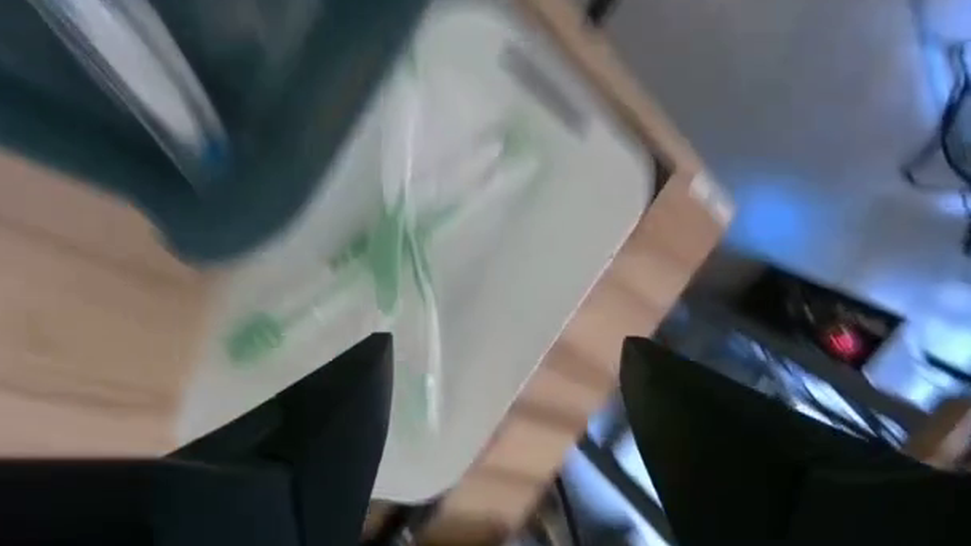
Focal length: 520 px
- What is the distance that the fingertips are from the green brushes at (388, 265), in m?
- 0.16 metres.
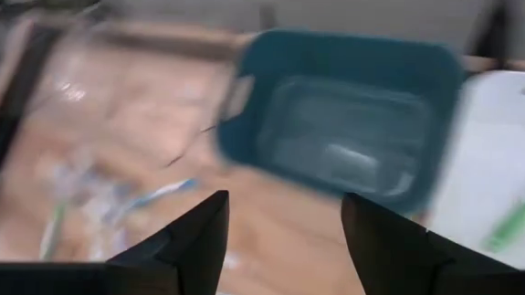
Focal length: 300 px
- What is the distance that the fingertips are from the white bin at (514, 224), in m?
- 0.25 metres.
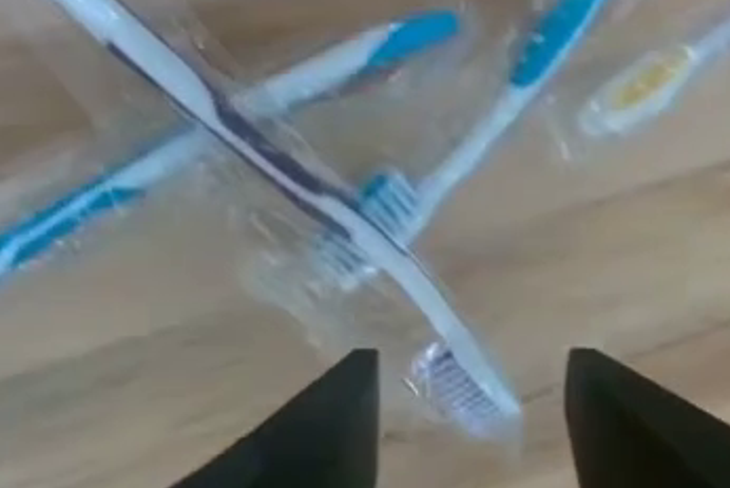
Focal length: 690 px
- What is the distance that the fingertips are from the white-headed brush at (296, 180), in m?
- 0.08 metres.
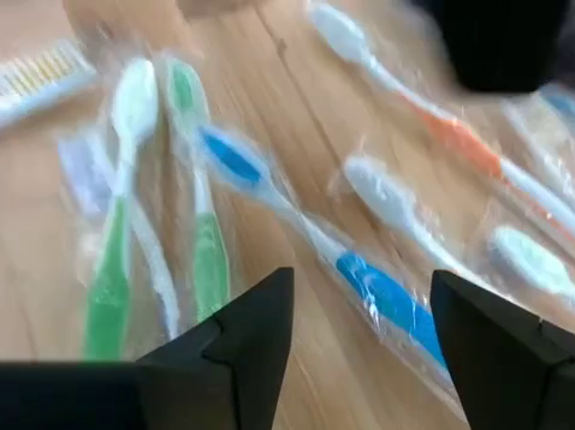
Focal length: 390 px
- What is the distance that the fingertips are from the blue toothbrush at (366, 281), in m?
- 0.03 metres.
